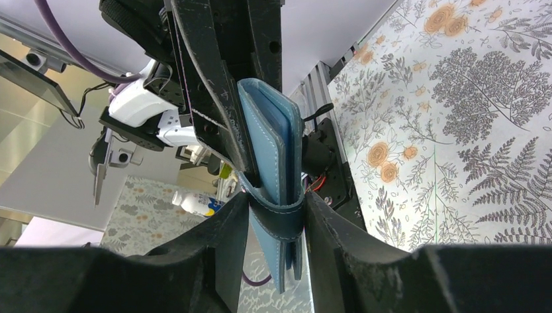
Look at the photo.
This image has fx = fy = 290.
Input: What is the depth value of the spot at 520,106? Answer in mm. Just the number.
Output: 285
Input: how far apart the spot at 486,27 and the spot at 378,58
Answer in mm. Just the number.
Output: 181
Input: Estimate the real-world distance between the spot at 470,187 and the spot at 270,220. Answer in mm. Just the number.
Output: 261
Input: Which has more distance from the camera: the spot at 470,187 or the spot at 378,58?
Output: spot at 378,58
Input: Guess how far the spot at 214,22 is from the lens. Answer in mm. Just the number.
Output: 181
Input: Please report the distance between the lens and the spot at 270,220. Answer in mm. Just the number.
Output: 135
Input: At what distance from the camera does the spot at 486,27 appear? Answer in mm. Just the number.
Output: 351
